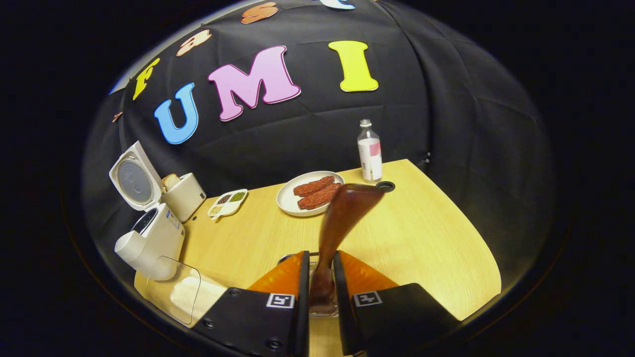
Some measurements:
Question: What's the length of the vector from the spot at (234,162) to the wooden spoon at (343,217)? Roughly is fine.
Answer: roughly 687 mm

Question: Who is nearer to the camera, the wooden spoon at (343,217) or the spot at (428,133)?
Answer: the wooden spoon at (343,217)

Question: What distance separates the spot at (275,247) from the camera? Roughly is fine.
Answer: roughly 308 mm

